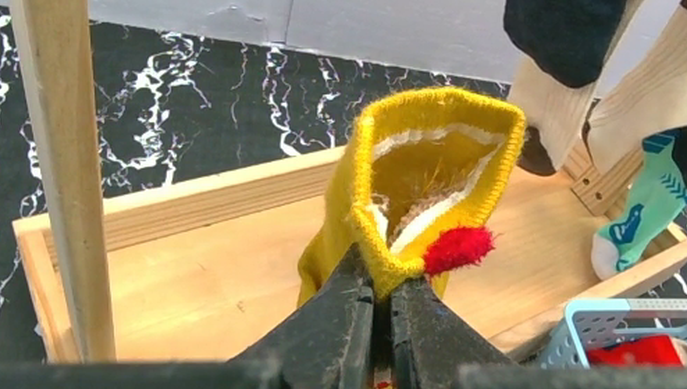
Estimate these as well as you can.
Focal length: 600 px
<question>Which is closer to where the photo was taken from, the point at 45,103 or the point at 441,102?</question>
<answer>The point at 441,102</answer>
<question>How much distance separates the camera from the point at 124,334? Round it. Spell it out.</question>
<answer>Forty-five centimetres</answer>
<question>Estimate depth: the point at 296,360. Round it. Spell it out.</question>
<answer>Eight centimetres</answer>
